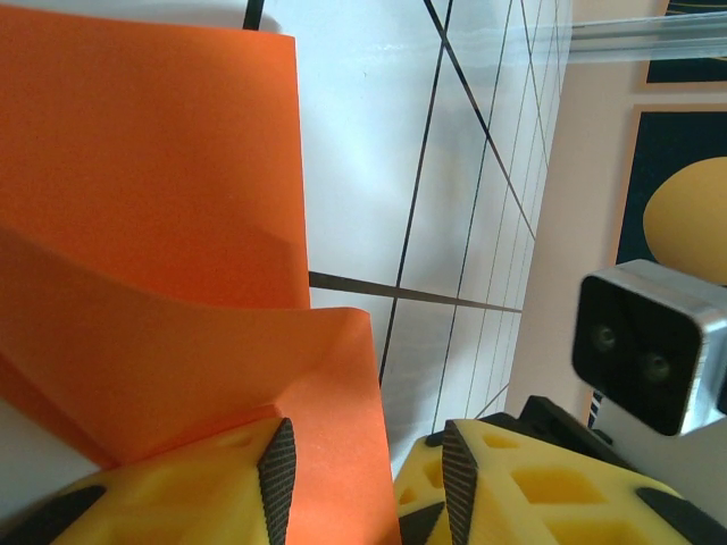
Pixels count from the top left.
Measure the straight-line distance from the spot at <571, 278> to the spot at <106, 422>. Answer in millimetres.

approx. 684 millimetres

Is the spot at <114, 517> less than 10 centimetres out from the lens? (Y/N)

Y

